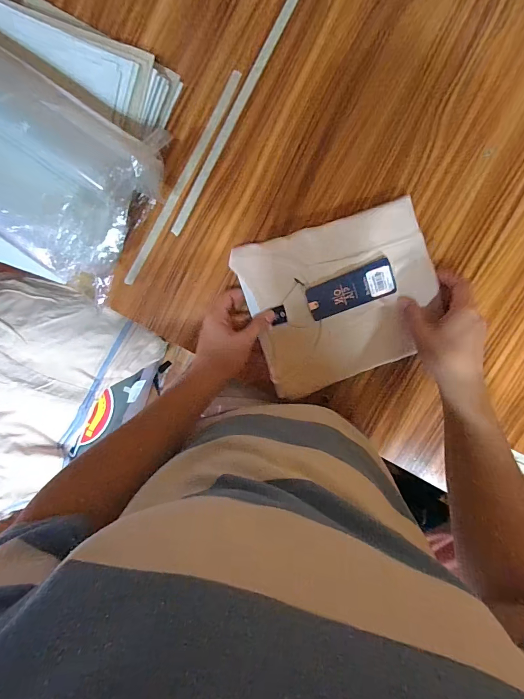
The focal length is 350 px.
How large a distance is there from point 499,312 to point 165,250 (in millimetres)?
491

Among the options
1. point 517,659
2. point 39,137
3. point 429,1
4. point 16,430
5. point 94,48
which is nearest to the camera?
point 517,659

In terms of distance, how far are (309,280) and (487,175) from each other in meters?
0.287

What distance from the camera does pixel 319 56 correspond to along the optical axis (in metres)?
0.464

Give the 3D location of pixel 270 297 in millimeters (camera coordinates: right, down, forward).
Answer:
(12, -71, 486)

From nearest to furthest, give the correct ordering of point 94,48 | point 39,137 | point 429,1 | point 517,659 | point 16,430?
point 517,659 → point 39,137 → point 94,48 → point 429,1 → point 16,430

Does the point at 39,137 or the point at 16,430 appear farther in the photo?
the point at 16,430

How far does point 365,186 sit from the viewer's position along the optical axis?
0.488m

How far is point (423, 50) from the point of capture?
0.462 meters

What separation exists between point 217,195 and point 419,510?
650 mm

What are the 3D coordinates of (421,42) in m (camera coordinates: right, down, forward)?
(0.208, -0.401, 0.460)

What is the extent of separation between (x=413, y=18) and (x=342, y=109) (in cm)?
13.6

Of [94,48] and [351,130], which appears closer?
[94,48]

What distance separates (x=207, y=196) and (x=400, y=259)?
0.915 ft

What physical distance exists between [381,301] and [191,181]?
1.016ft

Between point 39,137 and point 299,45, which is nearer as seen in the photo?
point 39,137

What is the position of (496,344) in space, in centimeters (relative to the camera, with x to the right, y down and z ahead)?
(34.6, -0.7, 52.0)

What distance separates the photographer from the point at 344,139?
48.0 centimetres

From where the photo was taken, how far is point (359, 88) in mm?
473

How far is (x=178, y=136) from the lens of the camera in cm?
47.8

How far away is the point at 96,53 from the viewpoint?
396 millimetres

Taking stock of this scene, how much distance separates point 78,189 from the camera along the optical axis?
1.104 ft

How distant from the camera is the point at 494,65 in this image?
46.3 cm
